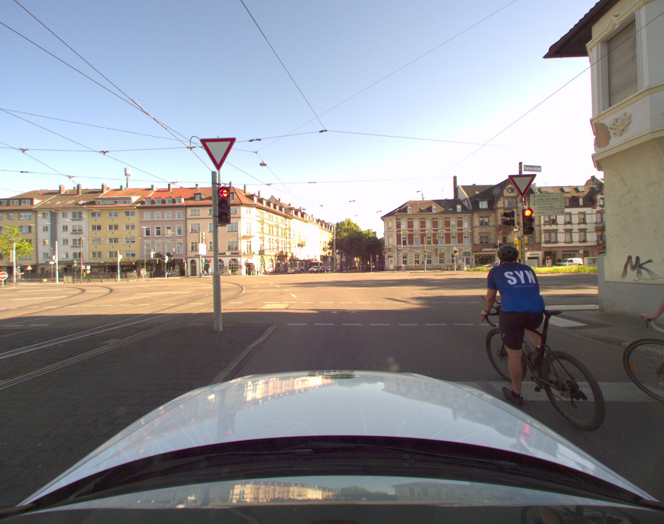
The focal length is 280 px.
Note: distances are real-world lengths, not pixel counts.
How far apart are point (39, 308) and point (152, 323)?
7.10 metres

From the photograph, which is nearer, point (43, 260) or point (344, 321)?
point (344, 321)

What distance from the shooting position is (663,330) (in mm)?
3021

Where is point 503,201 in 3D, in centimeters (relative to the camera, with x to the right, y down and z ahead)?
(3396, -1192, 5705)

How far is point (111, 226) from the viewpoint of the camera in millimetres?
57638

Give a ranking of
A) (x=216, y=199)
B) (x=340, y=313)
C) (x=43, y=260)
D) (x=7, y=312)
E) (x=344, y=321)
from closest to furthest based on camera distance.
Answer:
(x=216, y=199) < (x=344, y=321) < (x=340, y=313) < (x=7, y=312) < (x=43, y=260)

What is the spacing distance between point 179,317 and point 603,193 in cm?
1190

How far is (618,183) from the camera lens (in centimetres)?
731

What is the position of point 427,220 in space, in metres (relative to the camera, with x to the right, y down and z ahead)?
(19.38, -8.27, 58.01)

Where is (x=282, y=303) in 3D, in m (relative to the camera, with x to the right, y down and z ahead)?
(-1.85, 1.52, 10.59)

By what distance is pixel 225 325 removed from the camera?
680 cm

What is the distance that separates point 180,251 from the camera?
58.1 m

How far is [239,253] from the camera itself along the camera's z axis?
189 feet

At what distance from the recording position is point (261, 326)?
6719 millimetres

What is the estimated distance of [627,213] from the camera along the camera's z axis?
711 centimetres

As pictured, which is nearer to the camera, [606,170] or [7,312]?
[606,170]

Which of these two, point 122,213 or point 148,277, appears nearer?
point 148,277

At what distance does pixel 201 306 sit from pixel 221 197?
17.5 ft

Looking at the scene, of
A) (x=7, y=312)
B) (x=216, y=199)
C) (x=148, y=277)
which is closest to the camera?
(x=216, y=199)

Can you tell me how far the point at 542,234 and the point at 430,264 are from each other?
2318cm

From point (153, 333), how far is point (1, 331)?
12.9ft

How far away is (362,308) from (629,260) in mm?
6803

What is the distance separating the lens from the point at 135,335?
590 centimetres
